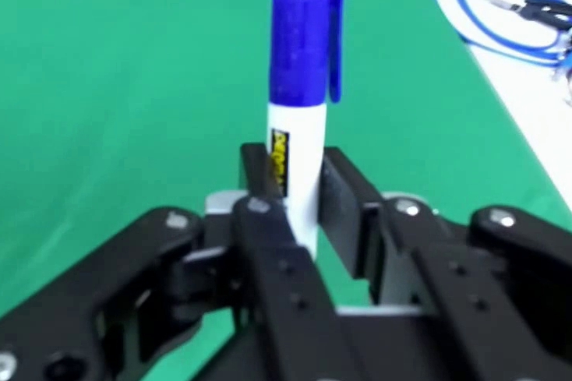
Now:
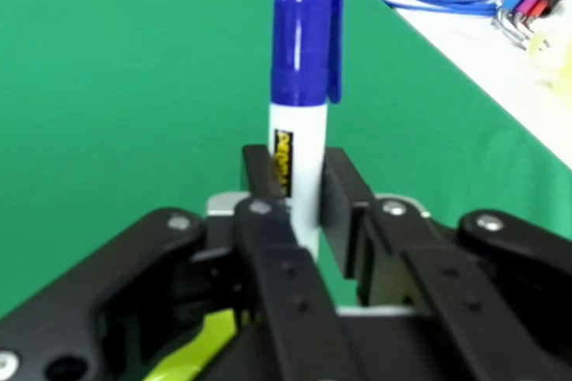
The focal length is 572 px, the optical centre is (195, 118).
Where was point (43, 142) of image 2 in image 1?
[192, 155]
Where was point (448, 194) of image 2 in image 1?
hidden
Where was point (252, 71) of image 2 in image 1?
[352, 106]
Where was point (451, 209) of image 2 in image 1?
hidden
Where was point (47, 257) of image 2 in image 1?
hidden
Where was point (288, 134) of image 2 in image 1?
moved
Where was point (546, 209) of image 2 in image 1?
hidden
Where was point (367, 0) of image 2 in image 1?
[450, 39]
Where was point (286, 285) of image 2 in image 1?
on the gripper
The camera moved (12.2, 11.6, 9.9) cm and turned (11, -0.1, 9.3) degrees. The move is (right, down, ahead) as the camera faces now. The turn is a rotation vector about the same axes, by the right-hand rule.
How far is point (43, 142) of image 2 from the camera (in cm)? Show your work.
In image 1: (192, 155)
Lens distortion: small
Without the rotation = (192, 155) rotated by (-11, 0.1, -9.3) degrees = (208, 267)
Disparity in x = 208 − 43 = 165 px
Pixels from centre = 208 − 195 = 13 px
Depth = (focal length × move right − pixels from centre × move ahead) / disparity = (572 × 12.2 − 13 × 9.9) / 165 = (6978.4 − 128.7) / 165 = 6849.7 / 165 = 41.5 cm
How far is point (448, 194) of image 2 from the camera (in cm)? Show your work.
In image 1: hidden, so can't triangulate
Depth ≈ 39.5 cm
